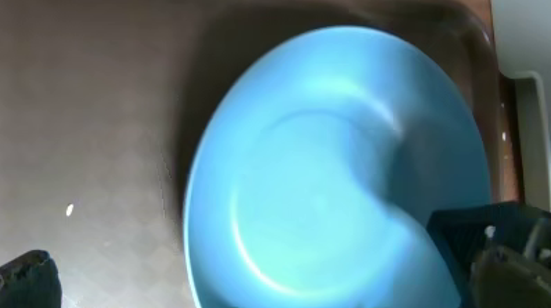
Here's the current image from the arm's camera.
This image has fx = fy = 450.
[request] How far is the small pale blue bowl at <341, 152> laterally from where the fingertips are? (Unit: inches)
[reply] right 2.0 inches
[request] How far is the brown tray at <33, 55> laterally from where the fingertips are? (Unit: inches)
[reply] left 4.6 inches
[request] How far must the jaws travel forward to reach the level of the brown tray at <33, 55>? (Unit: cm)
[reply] approx. 14.6 centimetres
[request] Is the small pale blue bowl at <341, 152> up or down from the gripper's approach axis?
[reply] down
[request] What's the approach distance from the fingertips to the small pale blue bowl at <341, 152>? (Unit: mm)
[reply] approx. 185 millimetres
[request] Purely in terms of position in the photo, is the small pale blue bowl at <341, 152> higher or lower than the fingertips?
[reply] higher
